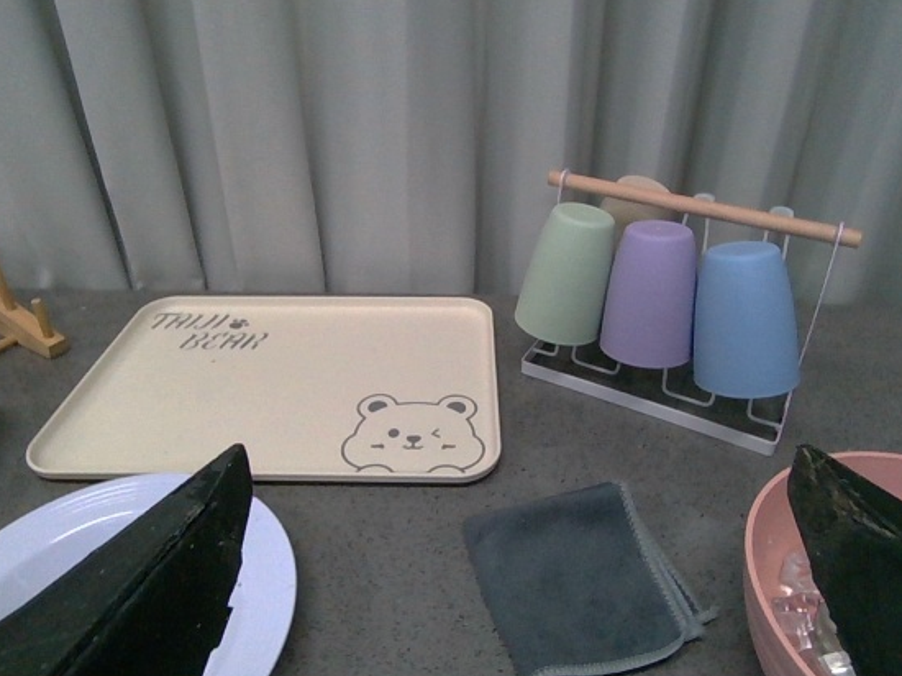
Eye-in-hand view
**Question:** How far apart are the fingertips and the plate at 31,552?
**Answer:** roughly 17.3 inches

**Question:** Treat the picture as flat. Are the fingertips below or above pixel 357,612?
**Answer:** The fingertips appear above pixel 357,612 in the picture.

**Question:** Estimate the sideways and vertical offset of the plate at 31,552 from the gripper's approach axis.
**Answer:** The sideways and vertical offset from the gripper's axis to the plate at 31,552 is 11.0 inches left and 10.6 inches down.

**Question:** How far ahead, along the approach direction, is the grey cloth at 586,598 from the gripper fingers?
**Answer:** The grey cloth at 586,598: 7.4 inches.

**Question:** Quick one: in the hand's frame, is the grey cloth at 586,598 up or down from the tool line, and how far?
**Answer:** A correction of 11.3 inches down.

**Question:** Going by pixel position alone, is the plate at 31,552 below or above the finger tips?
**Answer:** In the image, the plate at 31,552 is below the finger tips.

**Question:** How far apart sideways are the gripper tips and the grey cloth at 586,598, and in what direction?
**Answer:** 2.9 inches right to line up with the grey cloth at 586,598.

